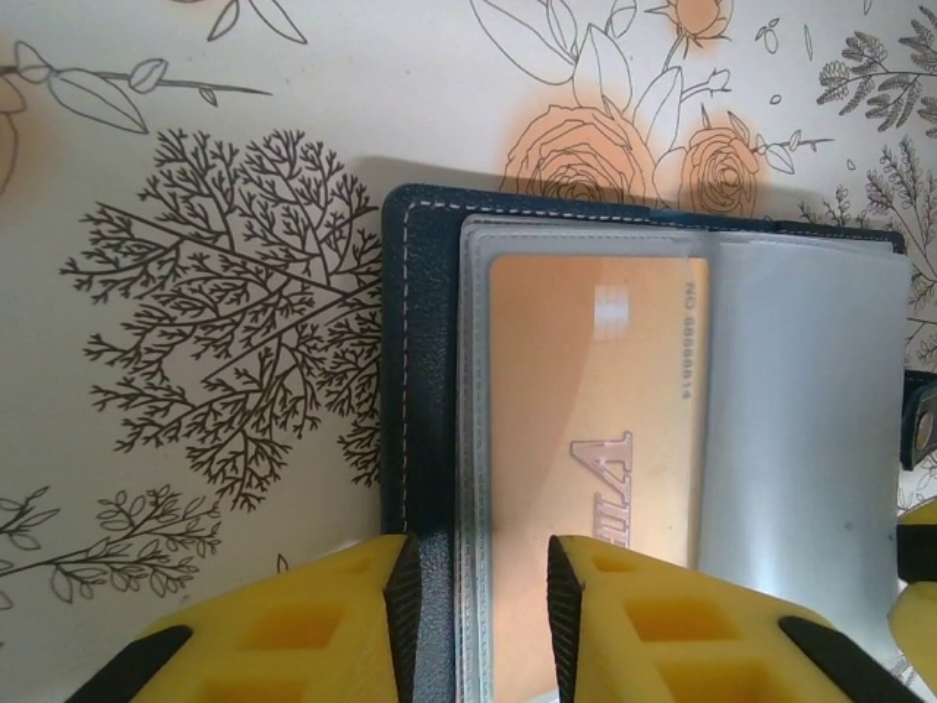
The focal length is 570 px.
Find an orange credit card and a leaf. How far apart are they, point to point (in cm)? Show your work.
Orange credit card: pixel (596, 336), depth ~ 10.9 cm
Leaf: pixel (600, 76), depth ~ 11.6 cm
Gap in the image plane ~ 5.3 cm
Depth gap = 11.6 - 10.9 = 0.7 cm
Distance = sqrt(gap in the image plane**2 + depth gap**2) = sqrt(5.3**2 + 0.7**2) = 5.3 cm
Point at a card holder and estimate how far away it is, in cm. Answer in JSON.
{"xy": [612, 425], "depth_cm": 11.3}
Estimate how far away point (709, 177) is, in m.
0.13
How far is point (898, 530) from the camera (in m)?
0.14
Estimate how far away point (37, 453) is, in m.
0.08
